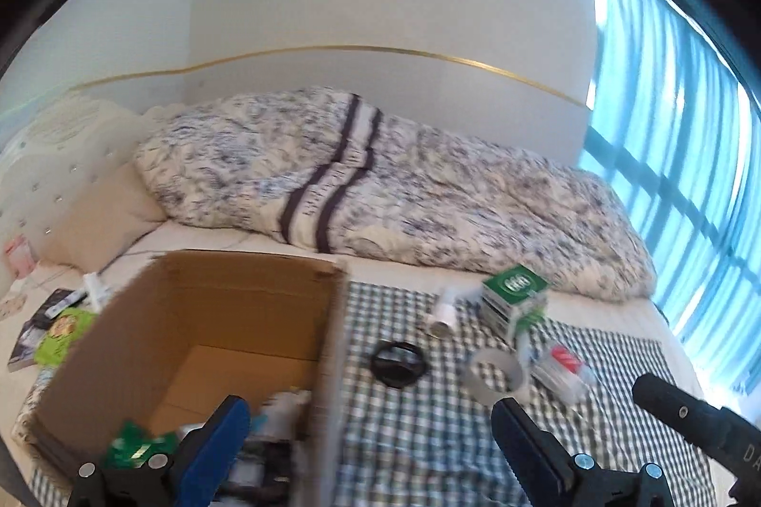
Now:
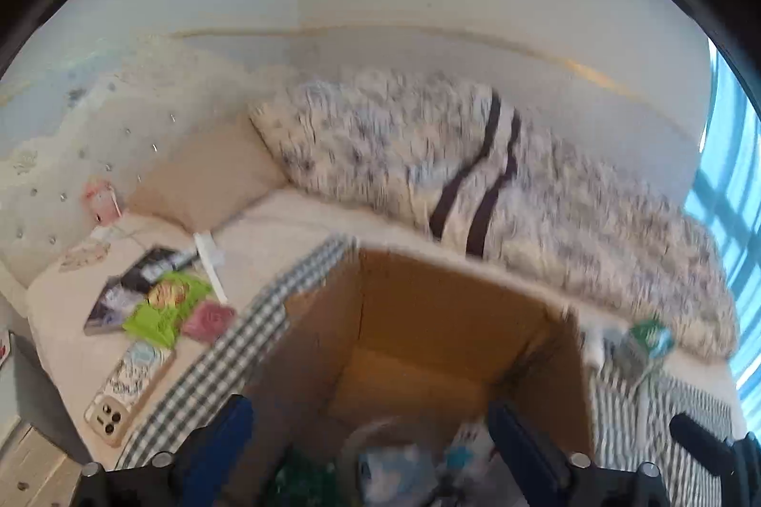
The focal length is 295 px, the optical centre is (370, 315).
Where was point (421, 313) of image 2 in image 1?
[222, 300]
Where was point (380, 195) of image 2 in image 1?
[235, 213]
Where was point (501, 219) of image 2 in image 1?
[344, 211]
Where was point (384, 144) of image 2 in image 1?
[243, 166]
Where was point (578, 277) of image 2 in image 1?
[431, 247]
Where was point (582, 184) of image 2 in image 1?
[446, 163]
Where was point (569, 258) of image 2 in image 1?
[418, 231]
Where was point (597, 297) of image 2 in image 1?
[459, 263]
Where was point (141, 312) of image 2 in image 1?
[45, 344]
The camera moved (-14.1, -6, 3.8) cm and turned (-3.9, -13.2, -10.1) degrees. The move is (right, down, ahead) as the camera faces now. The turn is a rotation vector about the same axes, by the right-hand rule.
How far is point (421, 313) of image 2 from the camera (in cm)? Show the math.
Same point in image 1: (222, 300)
Lens distortion: too large to triangulate
Depth ≈ 29.8 cm
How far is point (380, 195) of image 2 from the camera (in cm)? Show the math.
Same point in image 1: (235, 213)
Lens distortion: too large to triangulate
Depth ≈ 59.8 cm
